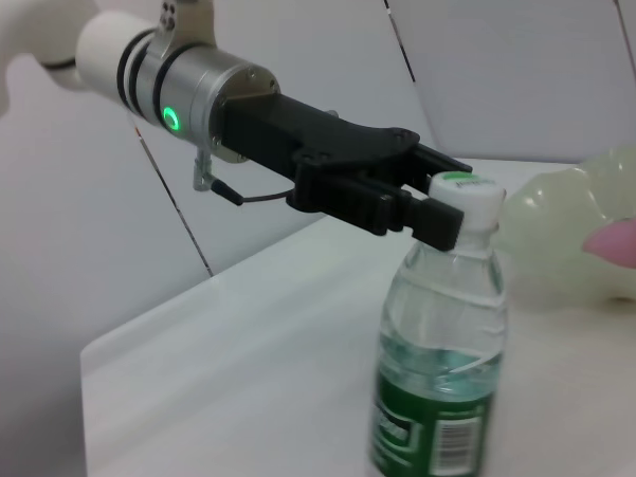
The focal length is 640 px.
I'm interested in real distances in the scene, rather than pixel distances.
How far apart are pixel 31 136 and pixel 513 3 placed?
1.979 ft

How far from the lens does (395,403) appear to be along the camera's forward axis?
335 mm

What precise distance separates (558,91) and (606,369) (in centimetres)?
41.2

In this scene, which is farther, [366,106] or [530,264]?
[366,106]

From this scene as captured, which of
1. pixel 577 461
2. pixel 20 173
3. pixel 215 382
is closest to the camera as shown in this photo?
pixel 577 461

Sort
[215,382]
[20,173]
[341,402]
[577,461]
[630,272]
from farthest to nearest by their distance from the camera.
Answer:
[20,173]
[215,382]
[341,402]
[630,272]
[577,461]

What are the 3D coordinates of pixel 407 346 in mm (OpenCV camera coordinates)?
(46, 55, 328)

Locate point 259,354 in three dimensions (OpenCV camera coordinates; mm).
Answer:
(-56, 113, 619)

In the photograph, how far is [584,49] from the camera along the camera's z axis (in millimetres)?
656

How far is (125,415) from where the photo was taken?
617 mm

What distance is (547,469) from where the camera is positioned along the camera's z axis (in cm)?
34.6

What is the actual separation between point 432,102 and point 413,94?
0.041 meters

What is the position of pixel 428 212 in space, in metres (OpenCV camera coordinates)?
(0.052, -0.013, 0.304)

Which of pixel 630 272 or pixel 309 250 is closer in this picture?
pixel 630 272

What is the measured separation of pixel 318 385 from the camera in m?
0.523

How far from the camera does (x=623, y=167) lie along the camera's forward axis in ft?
1.851

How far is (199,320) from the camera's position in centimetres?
77.5

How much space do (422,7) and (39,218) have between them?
57.7cm

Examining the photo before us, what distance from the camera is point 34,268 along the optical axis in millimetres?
853

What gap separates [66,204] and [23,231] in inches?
2.44

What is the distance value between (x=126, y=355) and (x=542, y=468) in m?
0.543

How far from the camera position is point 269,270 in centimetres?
84.3

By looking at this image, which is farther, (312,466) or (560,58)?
(560,58)
